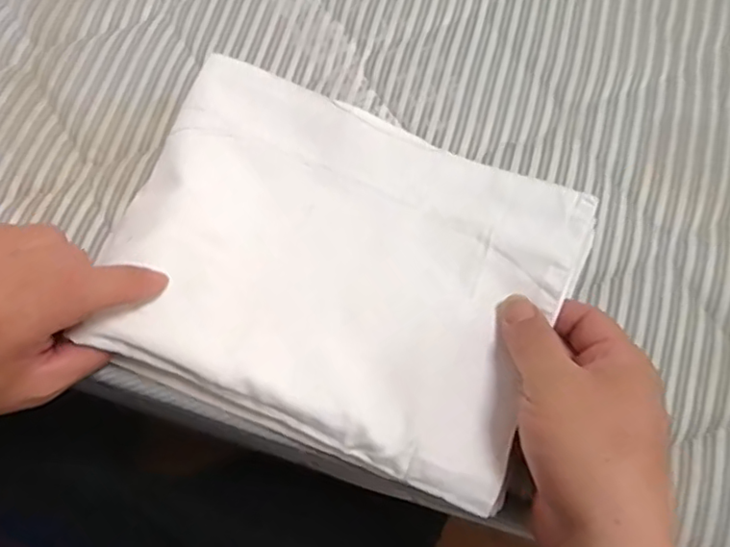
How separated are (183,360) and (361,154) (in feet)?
0.55

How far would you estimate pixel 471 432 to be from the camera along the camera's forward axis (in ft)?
1.10

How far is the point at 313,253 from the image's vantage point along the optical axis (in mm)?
368

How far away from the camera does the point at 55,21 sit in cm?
43.4

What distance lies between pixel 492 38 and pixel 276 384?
0.971 feet

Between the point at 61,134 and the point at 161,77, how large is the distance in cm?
8.0

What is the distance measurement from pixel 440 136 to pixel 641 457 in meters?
0.24

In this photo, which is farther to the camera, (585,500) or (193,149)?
(193,149)

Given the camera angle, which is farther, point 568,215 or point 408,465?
point 568,215

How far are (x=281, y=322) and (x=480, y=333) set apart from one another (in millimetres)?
116

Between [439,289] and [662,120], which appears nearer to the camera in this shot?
[439,289]

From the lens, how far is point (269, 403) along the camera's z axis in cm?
33.2

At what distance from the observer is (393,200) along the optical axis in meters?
0.39

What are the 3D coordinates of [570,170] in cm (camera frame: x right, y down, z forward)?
(13.7, -6.9, 42.1)

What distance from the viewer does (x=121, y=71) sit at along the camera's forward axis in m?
0.42

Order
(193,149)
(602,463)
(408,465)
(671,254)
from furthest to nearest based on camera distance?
(671,254) → (193,149) → (408,465) → (602,463)

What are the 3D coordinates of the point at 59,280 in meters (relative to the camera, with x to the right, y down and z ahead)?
(-0.150, 0.003, 0.287)

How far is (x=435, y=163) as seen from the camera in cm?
39.5

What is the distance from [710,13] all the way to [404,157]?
26.7cm

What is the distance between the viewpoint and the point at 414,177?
1.286 feet

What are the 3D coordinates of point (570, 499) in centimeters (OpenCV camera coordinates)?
(9.2, 10.1, 28.1)

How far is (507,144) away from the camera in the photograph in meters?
0.42

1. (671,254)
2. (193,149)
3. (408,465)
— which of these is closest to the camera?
(408,465)
